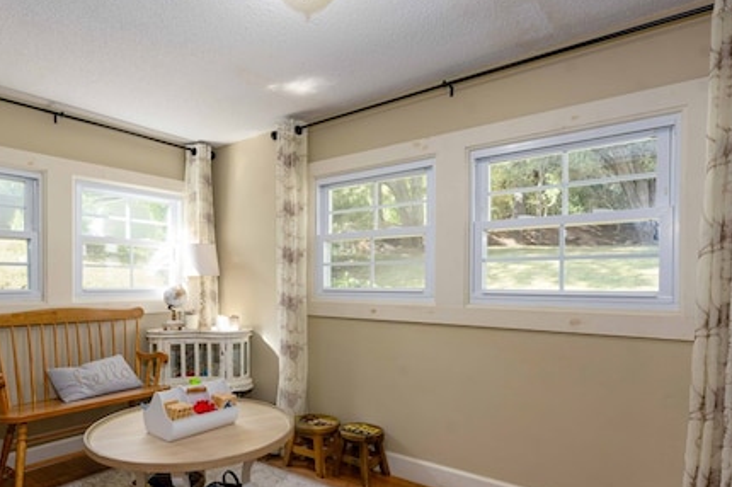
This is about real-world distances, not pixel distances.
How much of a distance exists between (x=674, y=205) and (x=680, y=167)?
0.17 meters

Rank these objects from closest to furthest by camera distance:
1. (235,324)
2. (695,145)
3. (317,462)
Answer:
1. (695,145)
2. (317,462)
3. (235,324)

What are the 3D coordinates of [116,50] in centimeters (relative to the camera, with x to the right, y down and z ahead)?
(-130, -100, 231)

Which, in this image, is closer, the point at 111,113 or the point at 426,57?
the point at 426,57

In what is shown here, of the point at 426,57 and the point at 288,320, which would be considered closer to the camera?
the point at 426,57

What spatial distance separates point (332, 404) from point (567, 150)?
2164 millimetres

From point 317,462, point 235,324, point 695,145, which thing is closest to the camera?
point 695,145

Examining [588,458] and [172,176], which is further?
[172,176]

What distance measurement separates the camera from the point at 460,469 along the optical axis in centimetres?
273

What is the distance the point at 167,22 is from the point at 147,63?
1.49ft

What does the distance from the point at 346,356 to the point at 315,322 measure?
0.36m

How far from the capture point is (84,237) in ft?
10.5

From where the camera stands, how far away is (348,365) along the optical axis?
318cm

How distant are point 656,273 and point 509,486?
1335mm

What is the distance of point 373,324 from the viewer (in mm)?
3115

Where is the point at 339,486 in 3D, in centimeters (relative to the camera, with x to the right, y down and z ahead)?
(-17, 150, 269)

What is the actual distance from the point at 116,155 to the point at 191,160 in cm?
63

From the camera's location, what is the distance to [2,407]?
223cm

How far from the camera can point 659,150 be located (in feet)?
8.08

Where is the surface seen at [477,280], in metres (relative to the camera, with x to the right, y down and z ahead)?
(0.64, 0.23, 2.84)

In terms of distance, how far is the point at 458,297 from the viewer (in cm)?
281

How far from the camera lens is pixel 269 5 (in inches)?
81.2

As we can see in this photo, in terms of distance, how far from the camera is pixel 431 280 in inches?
118
